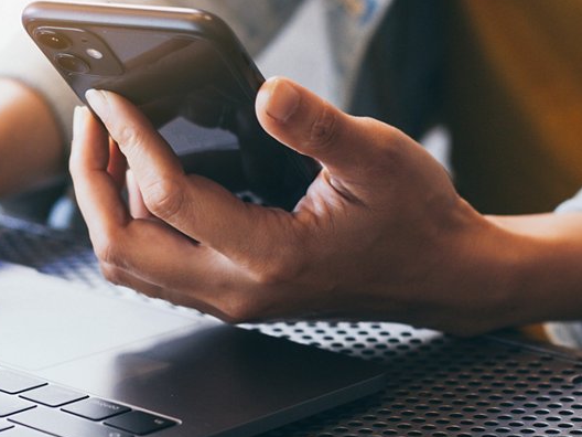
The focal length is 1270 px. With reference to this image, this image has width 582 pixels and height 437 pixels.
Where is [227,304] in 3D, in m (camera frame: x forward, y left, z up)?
(0.55, 0.03, -0.04)

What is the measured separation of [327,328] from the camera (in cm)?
61

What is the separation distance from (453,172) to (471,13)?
175 millimetres

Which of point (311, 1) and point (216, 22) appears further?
point (311, 1)

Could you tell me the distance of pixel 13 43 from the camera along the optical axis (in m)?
0.88

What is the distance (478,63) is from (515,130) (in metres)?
0.07

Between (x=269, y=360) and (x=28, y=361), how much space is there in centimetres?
10

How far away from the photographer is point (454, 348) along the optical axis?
1.91ft

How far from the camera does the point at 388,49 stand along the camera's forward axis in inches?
42.9

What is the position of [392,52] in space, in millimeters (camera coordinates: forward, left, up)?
(1095, -88, 143)

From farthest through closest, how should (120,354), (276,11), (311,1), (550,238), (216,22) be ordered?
(311,1) → (276,11) → (550,238) → (120,354) → (216,22)

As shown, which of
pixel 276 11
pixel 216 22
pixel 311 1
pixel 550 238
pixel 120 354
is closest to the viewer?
pixel 216 22

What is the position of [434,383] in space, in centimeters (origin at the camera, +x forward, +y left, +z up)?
(54, -6, -7)

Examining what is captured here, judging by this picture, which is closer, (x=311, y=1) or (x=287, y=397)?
(x=287, y=397)

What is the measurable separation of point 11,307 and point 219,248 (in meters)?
0.12

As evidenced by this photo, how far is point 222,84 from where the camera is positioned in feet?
1.59

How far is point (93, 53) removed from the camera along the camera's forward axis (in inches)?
19.8

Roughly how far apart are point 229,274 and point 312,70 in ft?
3.06

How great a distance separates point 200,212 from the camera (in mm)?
519

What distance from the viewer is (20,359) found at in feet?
1.72

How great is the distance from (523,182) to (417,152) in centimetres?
58

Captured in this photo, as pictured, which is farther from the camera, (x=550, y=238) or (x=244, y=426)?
(x=550, y=238)

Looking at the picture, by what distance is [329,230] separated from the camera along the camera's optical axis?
0.54 m
